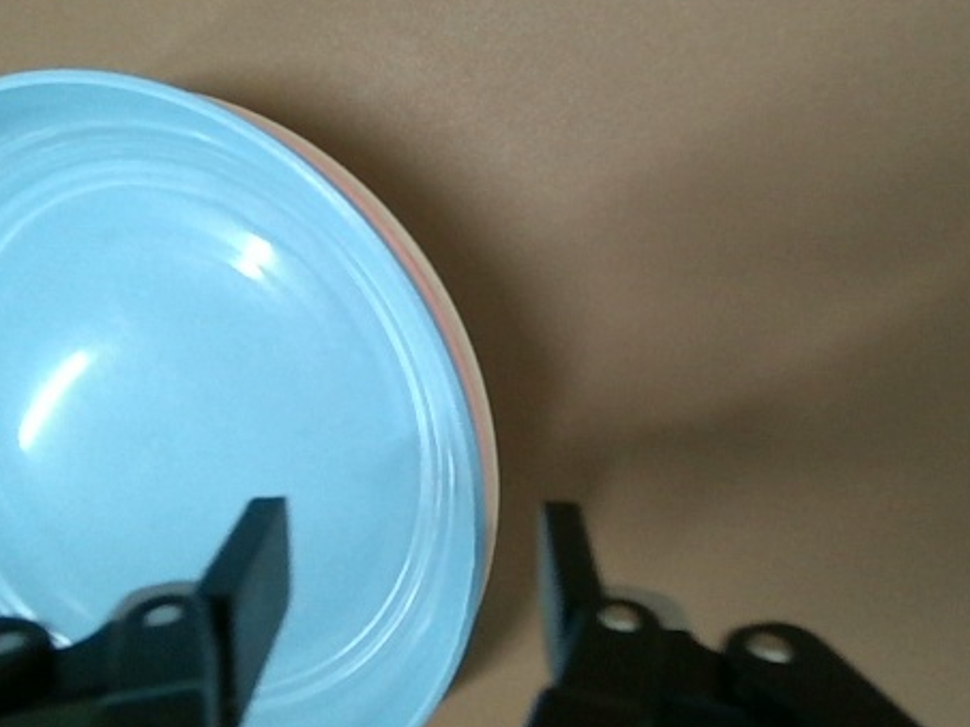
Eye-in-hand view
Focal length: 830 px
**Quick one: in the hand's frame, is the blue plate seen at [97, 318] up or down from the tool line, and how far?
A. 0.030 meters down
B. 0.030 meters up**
B

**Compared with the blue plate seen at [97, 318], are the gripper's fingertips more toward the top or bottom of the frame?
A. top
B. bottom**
B

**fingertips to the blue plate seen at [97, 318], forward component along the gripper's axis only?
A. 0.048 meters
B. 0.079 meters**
B

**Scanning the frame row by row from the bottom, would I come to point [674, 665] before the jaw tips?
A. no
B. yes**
B

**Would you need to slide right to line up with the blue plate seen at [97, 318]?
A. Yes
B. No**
B

